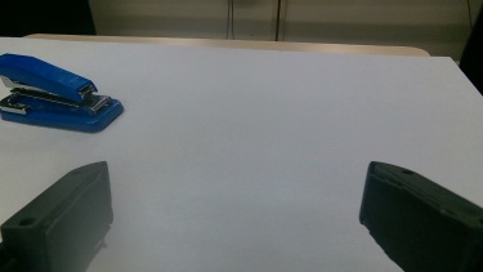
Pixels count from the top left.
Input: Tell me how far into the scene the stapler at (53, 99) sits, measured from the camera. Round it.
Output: It's 27 cm away.
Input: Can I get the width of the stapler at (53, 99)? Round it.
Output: roughly 6 cm
